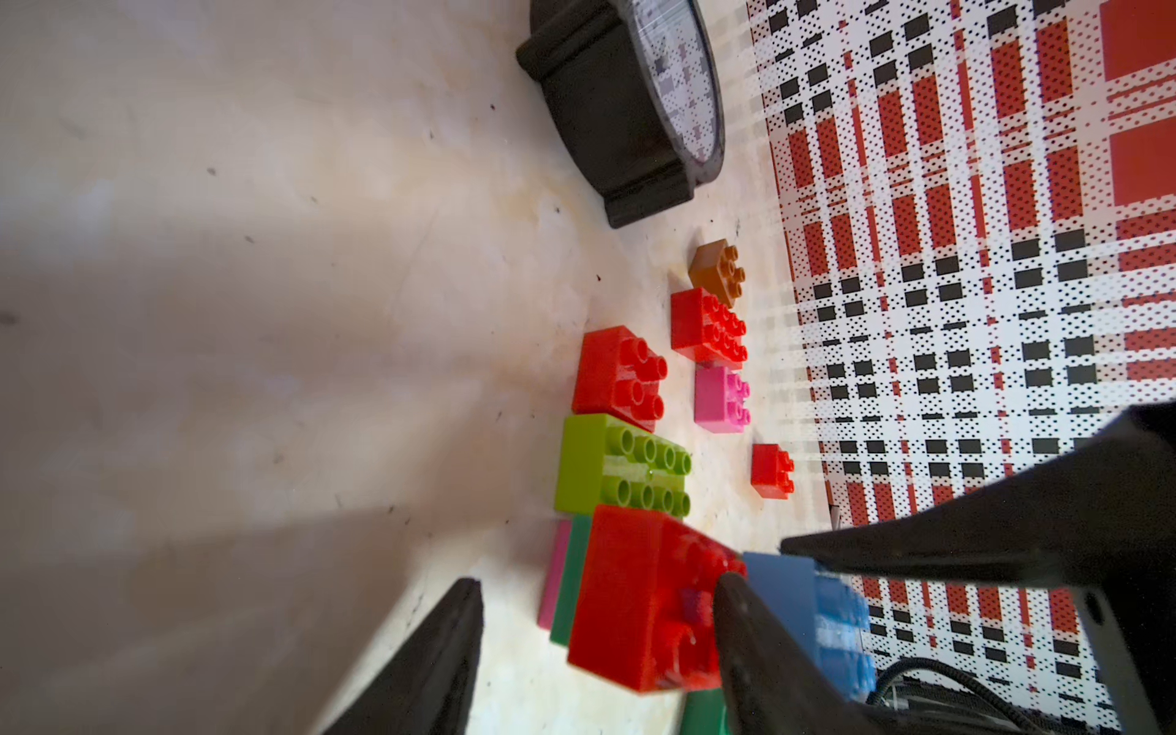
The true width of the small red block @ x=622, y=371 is 1.3 in.
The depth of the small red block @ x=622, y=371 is 6.2 in.
